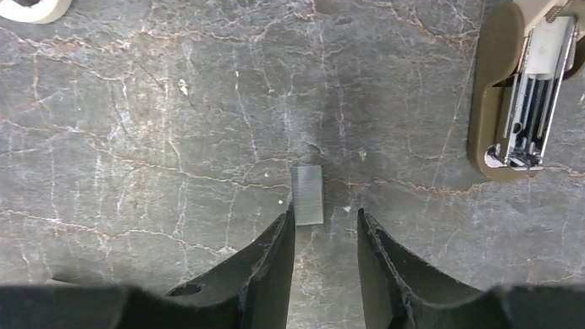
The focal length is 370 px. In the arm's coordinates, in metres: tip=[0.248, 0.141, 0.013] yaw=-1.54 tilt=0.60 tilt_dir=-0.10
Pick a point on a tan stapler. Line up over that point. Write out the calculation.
Tan stapler: pixel (536, 42)
Spot straight below the gripper: (324, 216)
Error right in the image ≈ 0.067 m
Error up in the image ≈ 0.068 m
Image right, in the arm's axes = (cos(yaw), sin(yaw)) = (cos(-1.54), sin(-1.54)) = (0.031, -1.000)
Image up, in the arm's axes = (-sin(yaw), cos(yaw)) = (1.000, 0.031)
Move = error right × image right + error up × image up = 0.067 × (0.031, -1.000) + 0.068 × (1.000, 0.031) = (0.070, -0.065) m
Goal = tip + move = (0.248, 0.141) + (0.070, -0.065) = (0.318, 0.076) m
Distance to move = √(0.070² + (-0.065)²) = 0.096 m
Lined up to begin with (within 0.02 m)? 0.096 ≥ 0.02, so no
